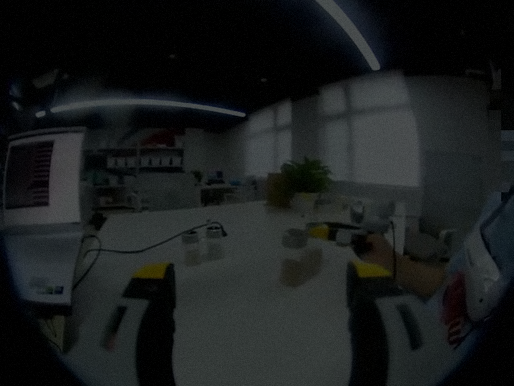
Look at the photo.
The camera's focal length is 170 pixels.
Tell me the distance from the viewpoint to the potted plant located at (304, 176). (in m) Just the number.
1.05
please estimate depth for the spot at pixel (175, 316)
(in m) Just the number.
0.21
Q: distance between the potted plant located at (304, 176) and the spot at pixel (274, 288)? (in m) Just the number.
0.83
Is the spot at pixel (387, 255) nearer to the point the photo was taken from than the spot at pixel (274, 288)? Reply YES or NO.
YES
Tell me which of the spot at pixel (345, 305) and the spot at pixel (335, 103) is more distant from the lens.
spot at pixel (335, 103)
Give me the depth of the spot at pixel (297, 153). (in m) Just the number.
3.14
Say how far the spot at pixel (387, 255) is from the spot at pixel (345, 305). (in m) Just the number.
0.13
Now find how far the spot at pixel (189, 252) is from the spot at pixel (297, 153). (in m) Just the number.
3.02
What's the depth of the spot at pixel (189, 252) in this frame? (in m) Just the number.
0.39
